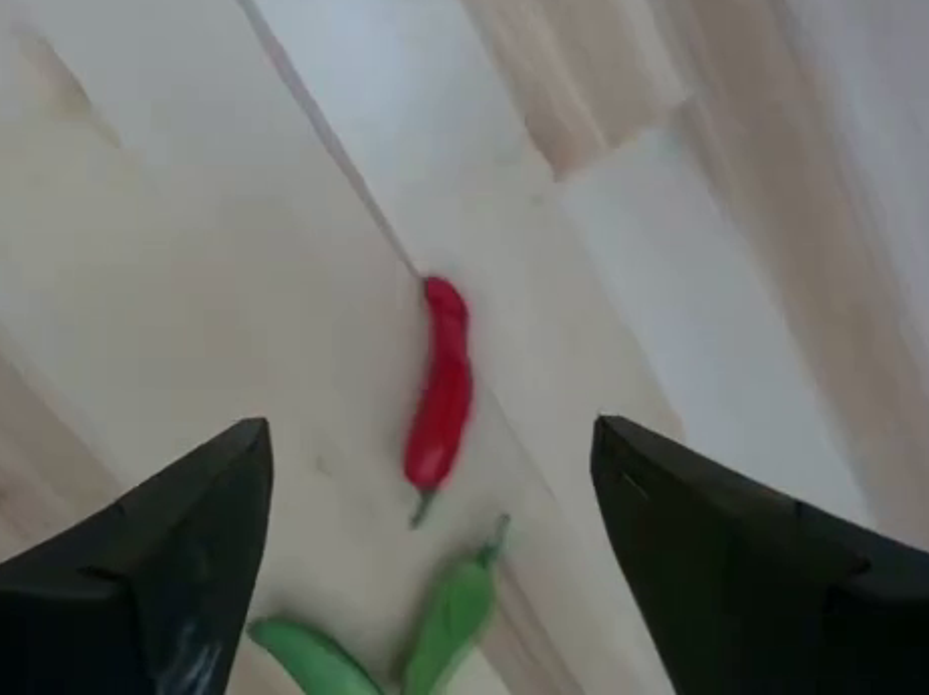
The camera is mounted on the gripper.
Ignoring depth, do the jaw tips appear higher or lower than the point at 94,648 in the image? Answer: higher
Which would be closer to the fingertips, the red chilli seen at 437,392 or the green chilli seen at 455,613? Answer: red chilli
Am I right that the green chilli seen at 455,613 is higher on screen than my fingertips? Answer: no
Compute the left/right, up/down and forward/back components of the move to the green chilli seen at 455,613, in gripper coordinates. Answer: right 1.3 cm, down 8.2 cm and forward 4.9 cm
